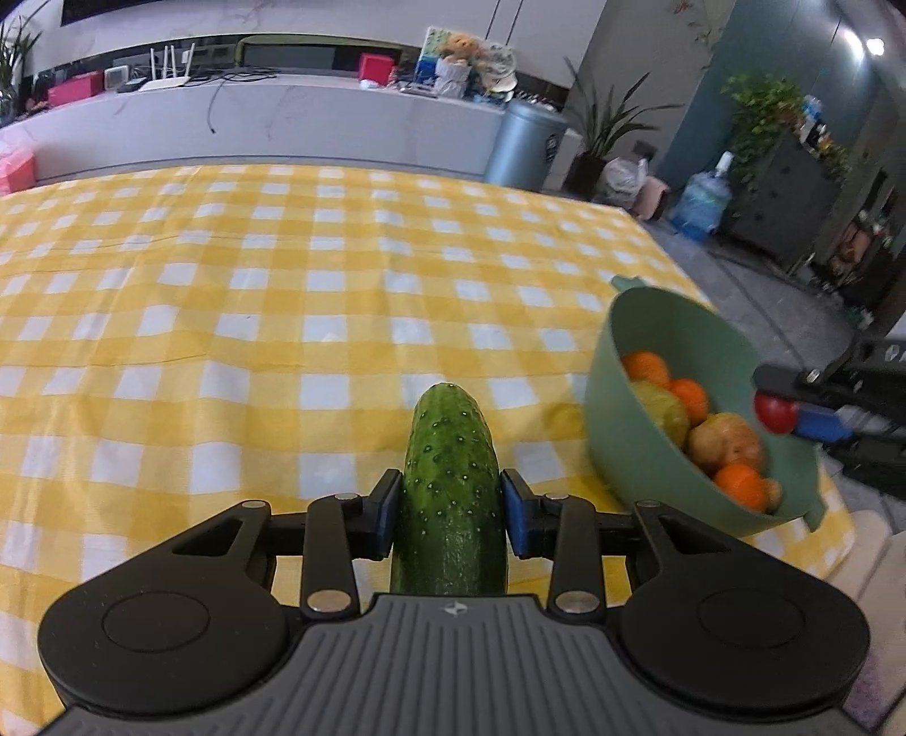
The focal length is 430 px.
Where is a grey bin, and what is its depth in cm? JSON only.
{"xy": [522, 143], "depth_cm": 135.7}
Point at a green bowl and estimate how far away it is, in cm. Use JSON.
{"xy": [633, 446], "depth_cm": 20.1}
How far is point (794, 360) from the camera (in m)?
1.523
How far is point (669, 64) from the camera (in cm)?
153.8
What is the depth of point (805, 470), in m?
0.216
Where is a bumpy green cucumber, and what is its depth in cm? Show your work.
Location: (451, 486)
Edge pixels: (402, 488), (501, 490)
Apparent size = √((501 - 402)² + (490 - 488)²) = 99 px
Actual size ≈ 3.0 cm
Distance = focal length × actual size / apparent size = 430 × 3.0 / 99 = 13.0 cm
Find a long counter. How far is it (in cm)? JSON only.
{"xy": [283, 129], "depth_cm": 126.9}
